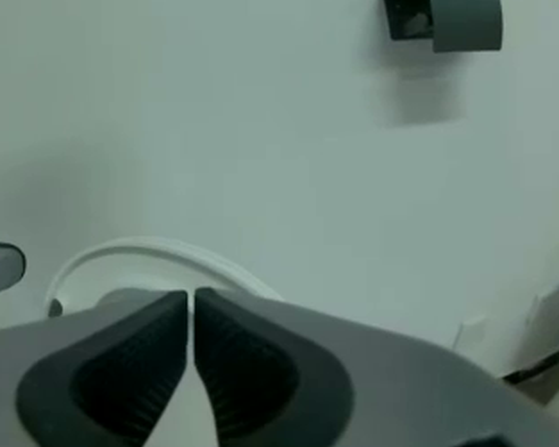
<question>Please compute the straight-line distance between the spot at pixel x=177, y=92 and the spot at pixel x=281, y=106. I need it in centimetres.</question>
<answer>I get 18.3 centimetres.</answer>
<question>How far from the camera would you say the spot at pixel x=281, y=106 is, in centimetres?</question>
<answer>The spot at pixel x=281, y=106 sits about 42.9 centimetres away.</answer>
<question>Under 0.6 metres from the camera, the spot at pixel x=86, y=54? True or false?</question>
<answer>true</answer>
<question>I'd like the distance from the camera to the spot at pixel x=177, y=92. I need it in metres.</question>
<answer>I'd say 0.405 metres.</answer>
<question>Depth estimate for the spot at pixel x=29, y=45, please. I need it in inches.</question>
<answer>Somewhere near 12.7 inches.</answer>
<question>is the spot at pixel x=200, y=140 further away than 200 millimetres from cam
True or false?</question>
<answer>true</answer>
